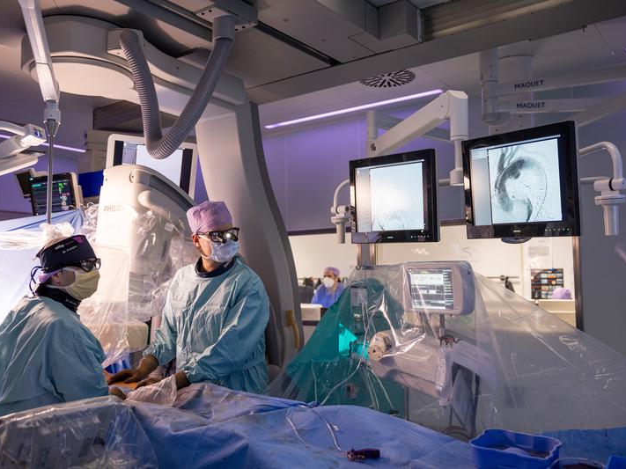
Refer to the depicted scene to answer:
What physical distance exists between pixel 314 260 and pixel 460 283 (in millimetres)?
5686

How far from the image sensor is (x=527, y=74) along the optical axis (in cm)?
461

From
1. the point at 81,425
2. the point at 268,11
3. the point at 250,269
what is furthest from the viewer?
the point at 250,269

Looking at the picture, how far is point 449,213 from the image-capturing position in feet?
19.2

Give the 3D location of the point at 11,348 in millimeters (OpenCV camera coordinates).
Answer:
(-1016, 385, 1960)

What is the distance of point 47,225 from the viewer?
7.76 ft

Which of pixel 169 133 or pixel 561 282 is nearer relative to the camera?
pixel 169 133

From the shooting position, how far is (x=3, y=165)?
8.50ft

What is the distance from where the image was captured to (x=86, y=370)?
1936 millimetres

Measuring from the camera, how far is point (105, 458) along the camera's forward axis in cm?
136

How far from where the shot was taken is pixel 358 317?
2514 millimetres

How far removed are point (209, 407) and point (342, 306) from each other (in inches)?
36.4

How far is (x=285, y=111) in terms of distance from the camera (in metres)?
6.32

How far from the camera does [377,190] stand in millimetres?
2729

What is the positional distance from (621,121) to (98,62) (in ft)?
14.8

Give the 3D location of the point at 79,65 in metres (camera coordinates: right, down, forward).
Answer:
(-0.88, -0.64, 2.20)

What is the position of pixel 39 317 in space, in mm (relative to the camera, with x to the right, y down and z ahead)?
(-926, 280, 1970)

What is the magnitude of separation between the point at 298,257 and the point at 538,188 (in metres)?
5.76

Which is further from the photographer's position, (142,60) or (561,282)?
(561,282)

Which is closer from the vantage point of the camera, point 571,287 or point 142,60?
point 142,60

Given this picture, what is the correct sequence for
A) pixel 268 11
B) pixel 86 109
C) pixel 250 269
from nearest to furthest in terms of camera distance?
pixel 268 11, pixel 250 269, pixel 86 109

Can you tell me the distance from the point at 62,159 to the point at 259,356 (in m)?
6.42

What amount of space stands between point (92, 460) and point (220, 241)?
1395 millimetres
